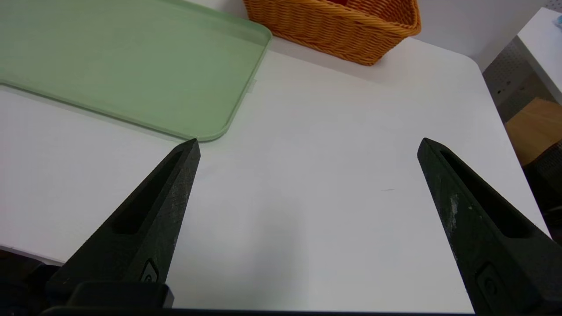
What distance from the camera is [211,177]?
289 mm

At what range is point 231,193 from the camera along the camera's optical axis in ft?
0.926

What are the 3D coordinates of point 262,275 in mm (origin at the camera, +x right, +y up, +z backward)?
(-18, -99, -242)

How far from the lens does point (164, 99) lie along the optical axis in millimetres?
337

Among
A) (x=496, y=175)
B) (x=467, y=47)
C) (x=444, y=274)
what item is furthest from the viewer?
(x=467, y=47)

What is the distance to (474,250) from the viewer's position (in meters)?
0.080

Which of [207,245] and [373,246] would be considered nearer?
[207,245]

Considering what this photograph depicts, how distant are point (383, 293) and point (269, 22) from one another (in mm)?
412

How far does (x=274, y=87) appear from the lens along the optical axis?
39.4 cm

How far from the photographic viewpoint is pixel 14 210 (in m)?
0.233

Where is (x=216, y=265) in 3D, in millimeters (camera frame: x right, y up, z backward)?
(-56, -89, -239)

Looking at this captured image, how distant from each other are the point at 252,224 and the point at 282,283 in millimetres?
58

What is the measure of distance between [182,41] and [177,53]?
0.031m

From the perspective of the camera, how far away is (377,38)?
415 millimetres

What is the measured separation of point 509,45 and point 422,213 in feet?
2.553

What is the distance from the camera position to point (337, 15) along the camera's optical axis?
1.303 ft

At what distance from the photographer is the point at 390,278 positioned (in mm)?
263

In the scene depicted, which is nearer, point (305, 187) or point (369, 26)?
point (305, 187)

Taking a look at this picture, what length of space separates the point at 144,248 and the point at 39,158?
27.3cm

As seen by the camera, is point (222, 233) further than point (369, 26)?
No

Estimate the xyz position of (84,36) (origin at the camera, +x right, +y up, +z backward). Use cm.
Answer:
(-26.3, 16.5, -37.5)

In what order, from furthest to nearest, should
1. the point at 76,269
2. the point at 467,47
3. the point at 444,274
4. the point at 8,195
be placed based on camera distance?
the point at 467,47 > the point at 444,274 > the point at 8,195 > the point at 76,269

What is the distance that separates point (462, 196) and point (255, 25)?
0.451 m
